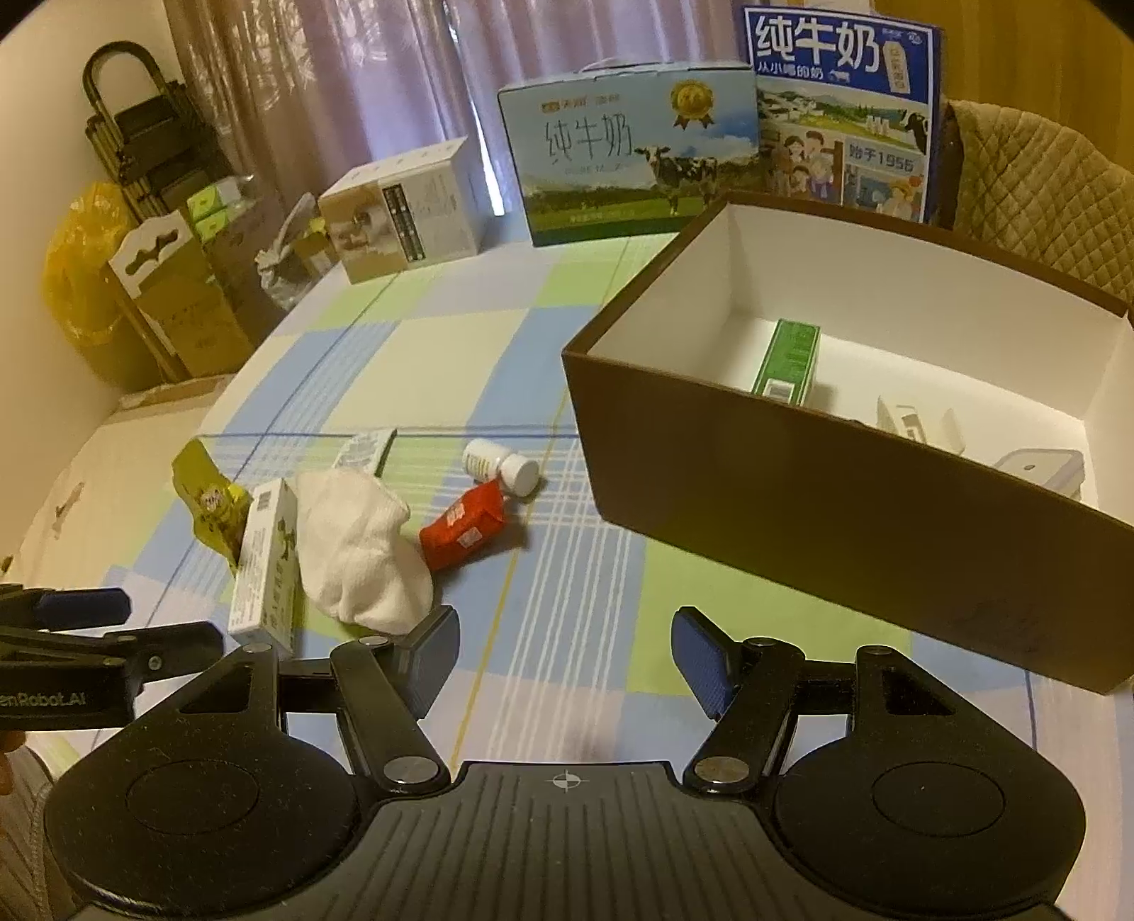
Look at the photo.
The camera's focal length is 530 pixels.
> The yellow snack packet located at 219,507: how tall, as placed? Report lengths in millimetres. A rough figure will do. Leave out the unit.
95
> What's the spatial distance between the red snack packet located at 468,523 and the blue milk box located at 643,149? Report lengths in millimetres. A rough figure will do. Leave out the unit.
454
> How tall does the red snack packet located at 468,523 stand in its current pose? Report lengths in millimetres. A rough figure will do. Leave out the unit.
31
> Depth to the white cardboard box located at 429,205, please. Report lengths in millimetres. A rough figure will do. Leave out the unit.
555
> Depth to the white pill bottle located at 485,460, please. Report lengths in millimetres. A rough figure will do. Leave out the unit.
336
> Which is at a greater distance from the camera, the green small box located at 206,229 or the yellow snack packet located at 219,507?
green small box
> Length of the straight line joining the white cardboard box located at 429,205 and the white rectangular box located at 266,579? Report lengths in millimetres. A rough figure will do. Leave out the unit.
480
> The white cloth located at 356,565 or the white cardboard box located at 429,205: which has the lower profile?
white cloth
